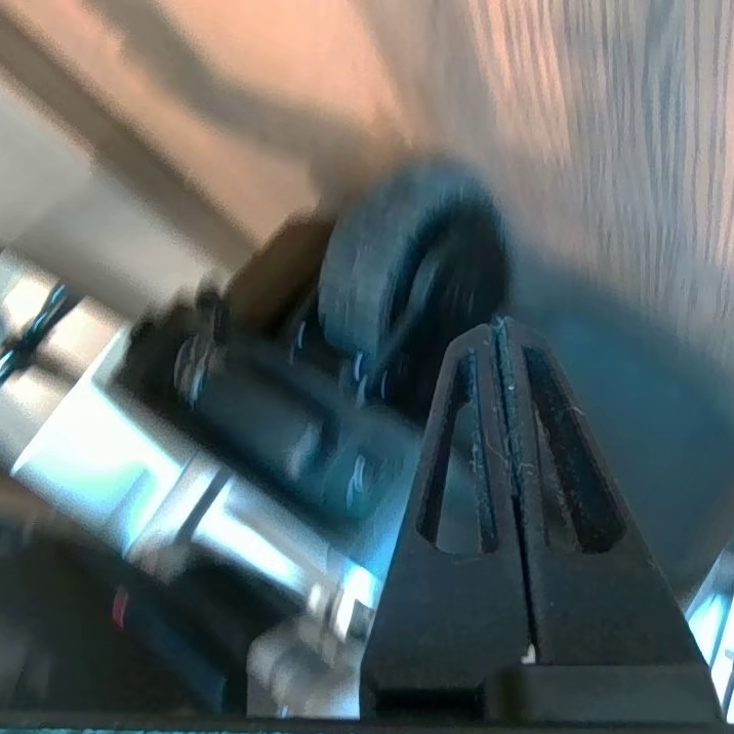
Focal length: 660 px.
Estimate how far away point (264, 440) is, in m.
0.370
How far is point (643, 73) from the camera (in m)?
0.269
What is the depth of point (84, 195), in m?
0.872
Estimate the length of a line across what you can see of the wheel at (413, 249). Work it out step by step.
Real size ≈ 13.1 cm
Endpoints: (318, 298), (495, 208)
Size in the image = √((495 - 318)² + (298 - 208)²) = 199 px
